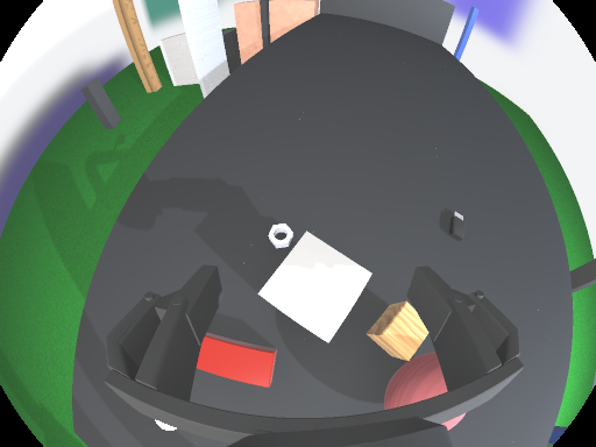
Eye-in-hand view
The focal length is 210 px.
1. How far away from the fingertips is the block near <236, 360> in cm? Round it.
9
2. Which of these is nearer to the robot's fingertips: the cube near <316, 286> or the block near <399, 331>?
cube
3. So if I just push forward from here, do I pass within 5 centimetres of the nut near <279, 229>?
Yes
